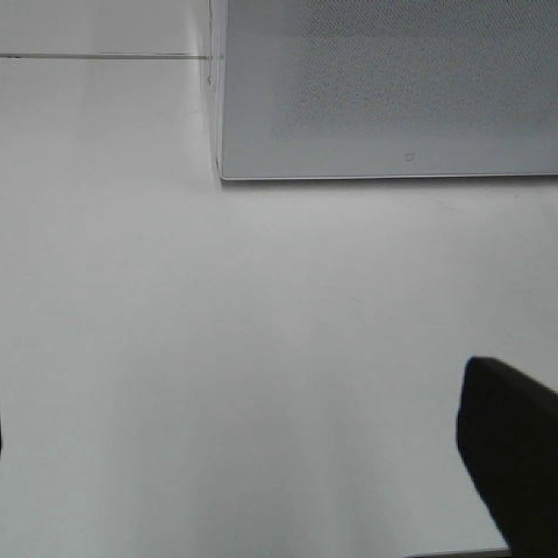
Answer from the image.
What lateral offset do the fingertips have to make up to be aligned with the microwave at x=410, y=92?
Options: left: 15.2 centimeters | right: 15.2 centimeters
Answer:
right: 15.2 centimeters
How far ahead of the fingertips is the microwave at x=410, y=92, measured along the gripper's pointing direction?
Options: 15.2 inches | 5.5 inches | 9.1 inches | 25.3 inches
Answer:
15.2 inches
